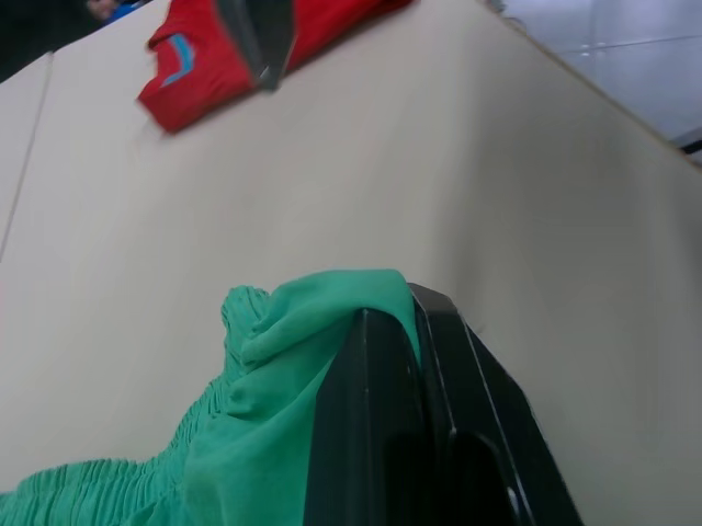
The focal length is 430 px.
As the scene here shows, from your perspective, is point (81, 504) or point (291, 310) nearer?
point (291, 310)

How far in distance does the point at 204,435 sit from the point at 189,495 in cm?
1.4

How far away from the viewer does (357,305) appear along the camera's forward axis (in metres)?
0.08

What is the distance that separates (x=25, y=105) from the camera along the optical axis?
0.45 m

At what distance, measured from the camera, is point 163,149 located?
30.0 centimetres

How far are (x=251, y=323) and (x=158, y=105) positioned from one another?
0.868 feet

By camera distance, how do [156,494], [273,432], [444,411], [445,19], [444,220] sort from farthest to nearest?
[445,19], [444,220], [156,494], [273,432], [444,411]

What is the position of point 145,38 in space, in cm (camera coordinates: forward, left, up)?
(44.4, 21.1, 23.0)

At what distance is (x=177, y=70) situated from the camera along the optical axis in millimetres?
325

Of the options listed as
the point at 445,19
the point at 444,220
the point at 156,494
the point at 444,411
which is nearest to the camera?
the point at 444,411

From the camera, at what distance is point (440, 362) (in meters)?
0.07

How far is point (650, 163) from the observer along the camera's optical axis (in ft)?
0.59

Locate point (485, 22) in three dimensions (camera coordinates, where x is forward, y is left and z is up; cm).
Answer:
(27.2, -8.7, 15.1)

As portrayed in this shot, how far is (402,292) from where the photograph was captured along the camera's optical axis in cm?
8.2

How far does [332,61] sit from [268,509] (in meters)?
0.28

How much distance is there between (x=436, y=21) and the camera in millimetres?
287

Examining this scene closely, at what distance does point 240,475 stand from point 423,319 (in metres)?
0.05

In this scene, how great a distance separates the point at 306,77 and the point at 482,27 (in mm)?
117

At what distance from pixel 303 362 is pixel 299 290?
0.02 m

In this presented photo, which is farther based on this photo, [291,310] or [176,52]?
[176,52]

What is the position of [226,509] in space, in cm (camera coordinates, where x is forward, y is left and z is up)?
(9.1, 2.6, -5.3)

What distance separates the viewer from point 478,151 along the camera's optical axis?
8.22 inches

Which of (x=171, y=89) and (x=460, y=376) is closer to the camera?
(x=460, y=376)
